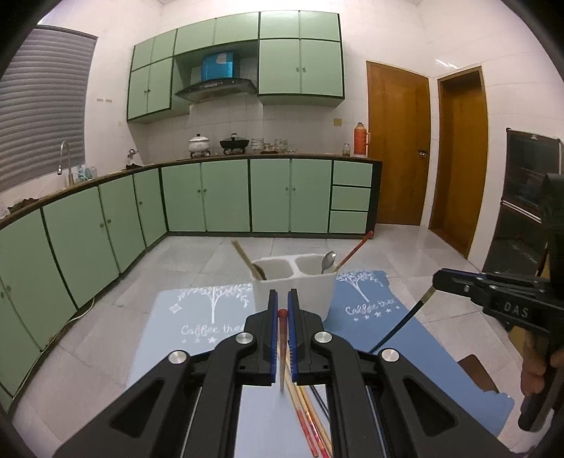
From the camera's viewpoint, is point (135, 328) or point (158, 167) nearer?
point (135, 328)

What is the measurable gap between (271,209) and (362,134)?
3.728 ft

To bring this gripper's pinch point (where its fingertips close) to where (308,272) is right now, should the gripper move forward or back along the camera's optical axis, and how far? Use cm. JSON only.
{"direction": "forward", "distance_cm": 28.1}

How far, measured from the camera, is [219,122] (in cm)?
213.9

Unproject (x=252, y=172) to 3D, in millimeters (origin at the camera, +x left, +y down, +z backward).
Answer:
(265, -593, -1846)

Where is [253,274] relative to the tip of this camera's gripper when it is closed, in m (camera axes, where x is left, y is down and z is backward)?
(0.044, 0.019, -0.196)

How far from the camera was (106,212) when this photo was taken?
115.2 centimetres

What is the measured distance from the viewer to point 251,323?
0.094m

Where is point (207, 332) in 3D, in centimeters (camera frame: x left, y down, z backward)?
(14.3, 17.8, -37.3)

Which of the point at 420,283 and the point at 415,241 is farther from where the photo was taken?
the point at 415,241

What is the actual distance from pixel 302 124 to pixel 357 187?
0.951 meters

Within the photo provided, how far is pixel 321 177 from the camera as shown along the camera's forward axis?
1832 millimetres

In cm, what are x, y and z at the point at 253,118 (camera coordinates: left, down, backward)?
(31.5, -133.7, -211.7)

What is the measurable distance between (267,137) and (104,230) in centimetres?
185.7

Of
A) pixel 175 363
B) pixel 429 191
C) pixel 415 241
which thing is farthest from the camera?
pixel 429 191

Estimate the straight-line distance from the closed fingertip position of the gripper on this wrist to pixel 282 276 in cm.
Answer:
26.7

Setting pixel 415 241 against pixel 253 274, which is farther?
pixel 415 241

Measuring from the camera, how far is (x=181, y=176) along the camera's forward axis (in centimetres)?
188.0

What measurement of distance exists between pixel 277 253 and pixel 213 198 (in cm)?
81.1

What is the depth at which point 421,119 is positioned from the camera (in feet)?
6.417

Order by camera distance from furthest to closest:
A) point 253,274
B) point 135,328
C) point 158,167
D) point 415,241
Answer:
1. point 415,241
2. point 158,167
3. point 135,328
4. point 253,274

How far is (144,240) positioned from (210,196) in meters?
0.755

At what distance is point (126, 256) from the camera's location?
55.03 inches

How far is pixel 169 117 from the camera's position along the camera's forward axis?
2055 mm

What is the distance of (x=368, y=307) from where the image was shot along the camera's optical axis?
0.443 meters

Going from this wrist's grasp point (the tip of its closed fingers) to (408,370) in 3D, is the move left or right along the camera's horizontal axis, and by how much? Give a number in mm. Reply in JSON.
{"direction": "right", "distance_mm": 43}

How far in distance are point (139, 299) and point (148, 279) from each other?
24.3 centimetres
